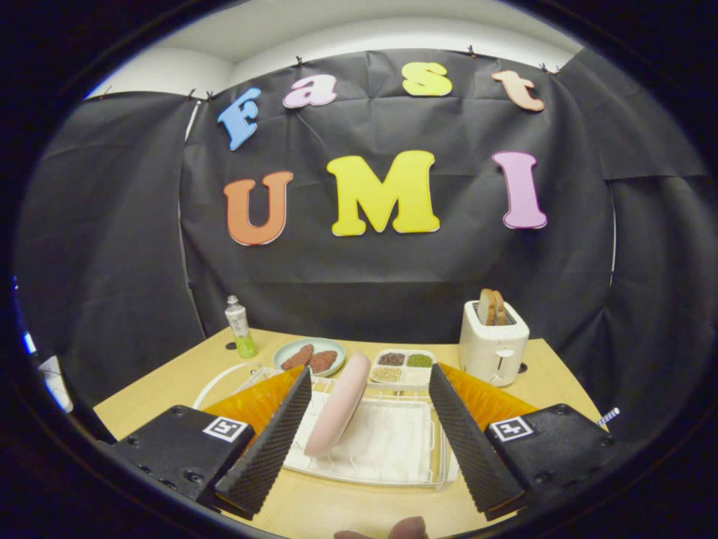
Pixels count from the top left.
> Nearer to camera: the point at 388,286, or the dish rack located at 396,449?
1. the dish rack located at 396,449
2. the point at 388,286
1
